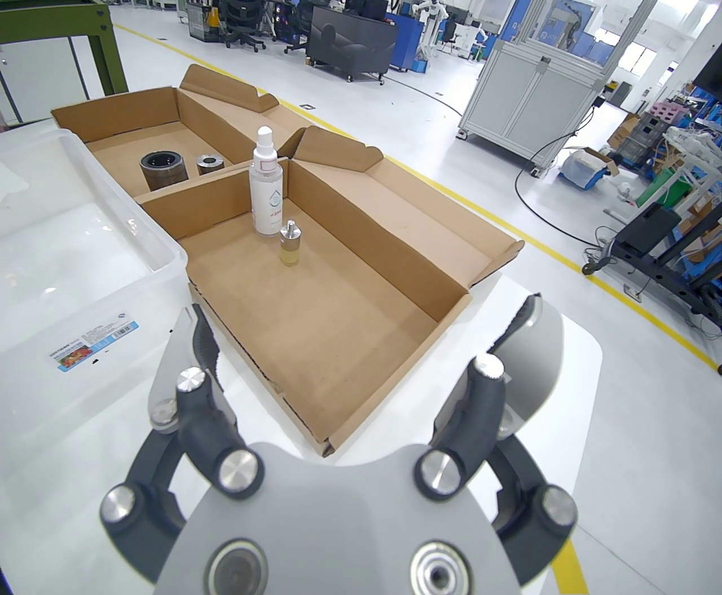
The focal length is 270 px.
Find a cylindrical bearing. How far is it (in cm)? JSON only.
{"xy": [164, 168], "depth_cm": 33.4}
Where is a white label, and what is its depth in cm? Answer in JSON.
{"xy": [98, 337], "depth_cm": 20.8}
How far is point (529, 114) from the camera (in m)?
2.091
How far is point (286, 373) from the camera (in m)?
0.278
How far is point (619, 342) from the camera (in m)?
1.264
